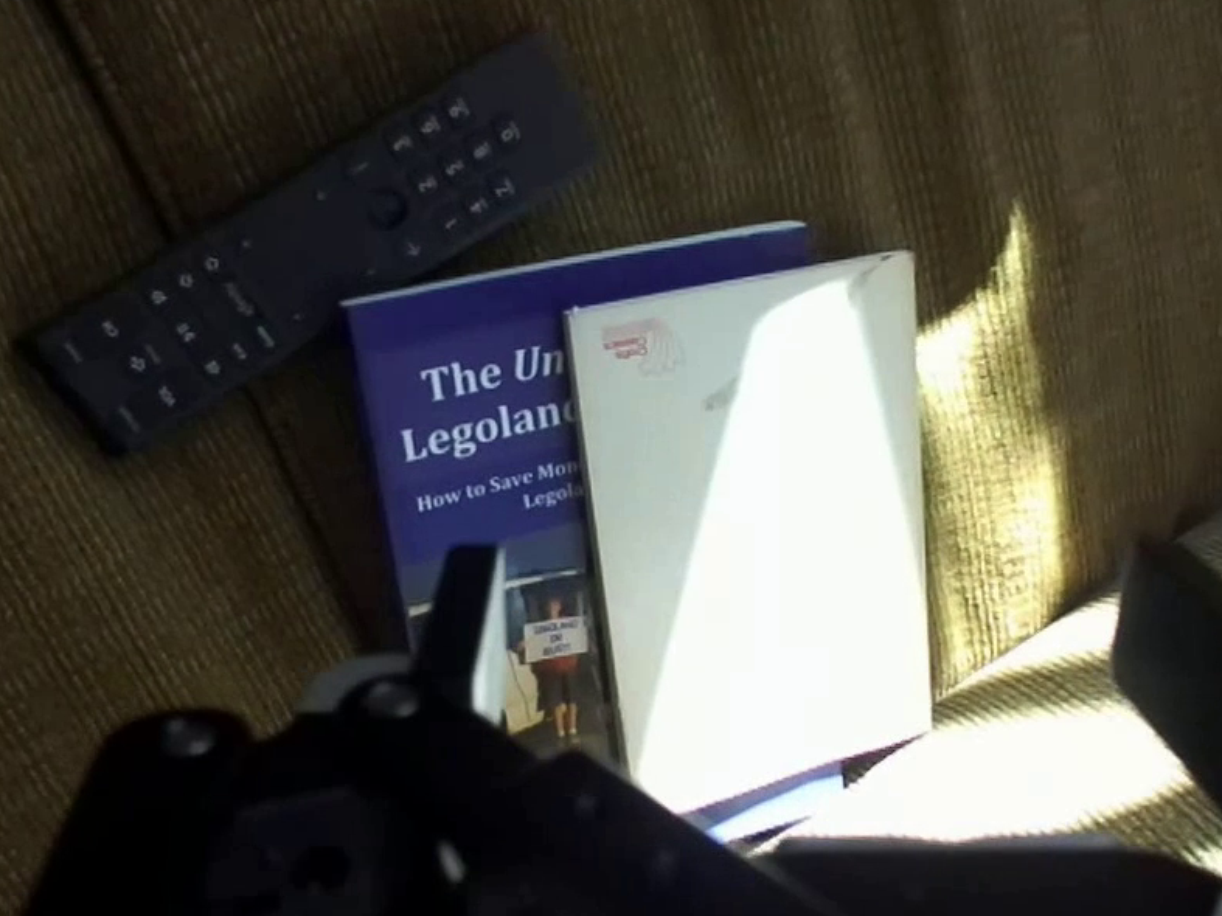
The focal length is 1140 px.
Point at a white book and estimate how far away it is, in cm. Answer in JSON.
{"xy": [742, 378], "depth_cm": 38.0}
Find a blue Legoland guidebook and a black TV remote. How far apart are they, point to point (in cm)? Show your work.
Blue Legoland guidebook: pixel (460, 346), depth ≈ 35.0 cm
Black TV remote: pixel (426, 183), depth ≈ 33.7 cm
Offset across the image ≈ 4.8 cm
Depth offset = 35.0 − 33.7 = 1.3 cm
Distance = √(offset across the image² + depth offset²) = √(4.8² + 1.3²) = 5.0 cm
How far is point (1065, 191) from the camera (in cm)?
41.4
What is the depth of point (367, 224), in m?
0.34
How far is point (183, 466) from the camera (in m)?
0.36
